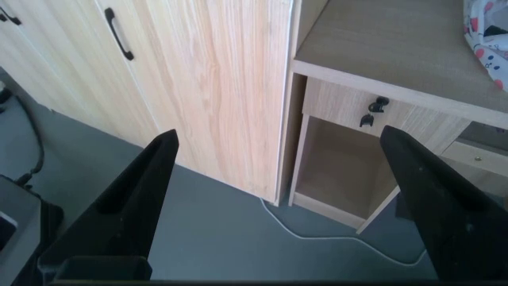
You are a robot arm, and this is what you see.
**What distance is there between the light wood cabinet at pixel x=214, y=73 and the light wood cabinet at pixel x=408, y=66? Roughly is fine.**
approx. 375 millimetres

